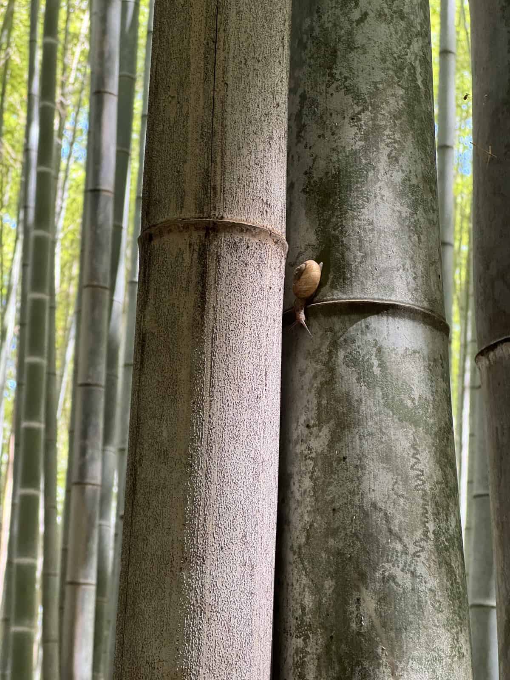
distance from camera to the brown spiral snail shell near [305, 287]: 794 mm
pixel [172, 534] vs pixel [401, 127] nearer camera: pixel [172, 534]
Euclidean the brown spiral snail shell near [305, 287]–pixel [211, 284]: 116 mm
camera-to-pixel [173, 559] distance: 662 mm
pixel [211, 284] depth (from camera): 691 mm
